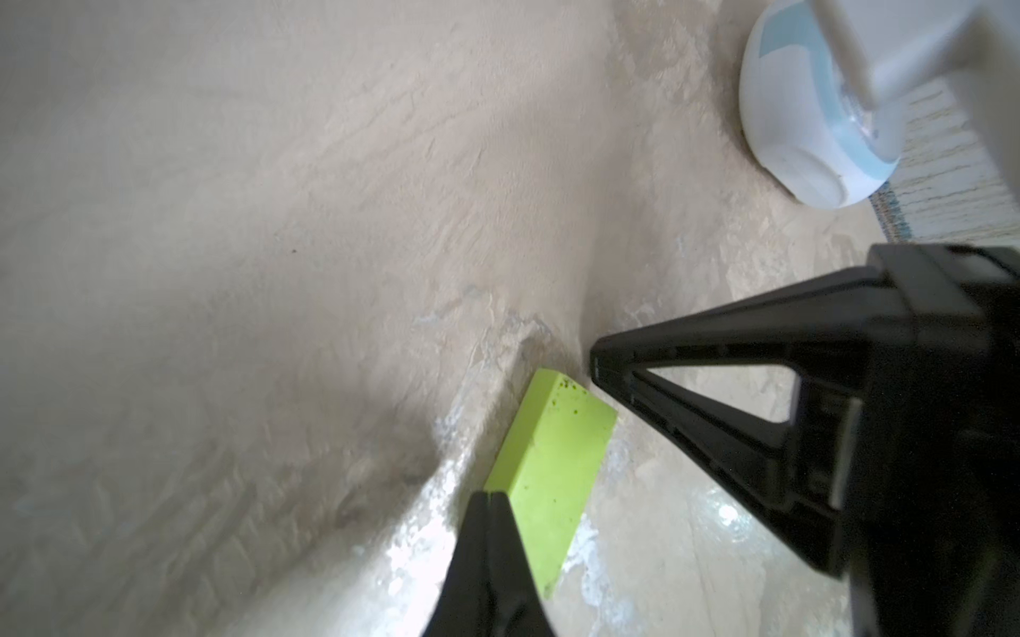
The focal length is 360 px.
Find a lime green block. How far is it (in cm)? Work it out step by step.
Pixel: (561, 430)
Opposite edges: (495, 463), (587, 498)
Size in the image = √((587 − 495)² + (498 − 463)²) = 98 px
True size ≈ 3.1 cm
Depth = focal length × true size / size in the image = 360 × 3.1 / 98 = 11.4 cm
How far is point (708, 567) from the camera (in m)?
0.16
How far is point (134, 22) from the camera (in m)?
0.09
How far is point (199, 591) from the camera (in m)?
0.08
